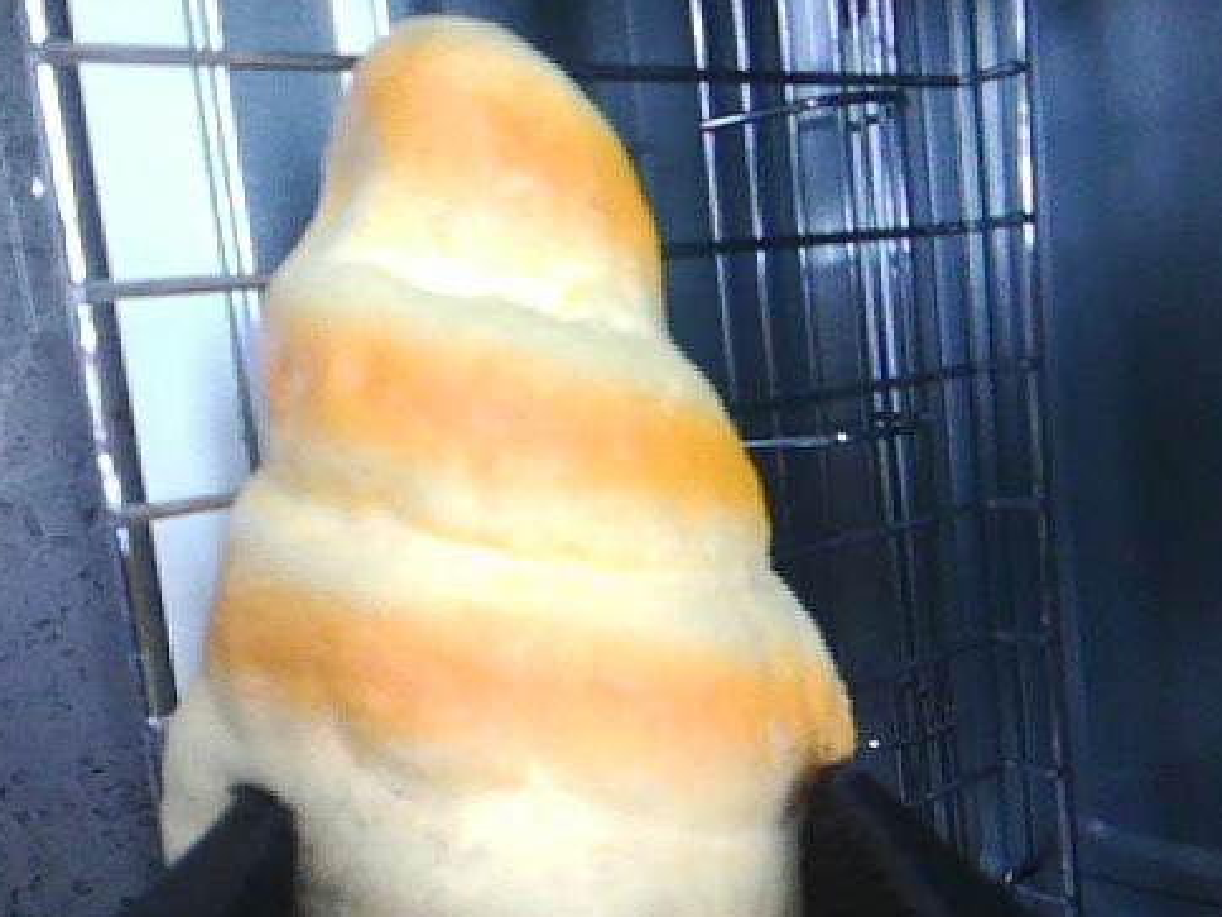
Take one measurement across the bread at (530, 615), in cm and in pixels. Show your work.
Physical size ≈ 5.9 cm
Opposite edges: (225, 571), (830, 660)
Size in the image = √((830 − 225)² + (660 − 571)²) = 612 px
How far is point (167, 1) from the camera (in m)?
0.163
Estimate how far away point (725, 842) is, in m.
0.106
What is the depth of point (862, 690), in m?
0.285
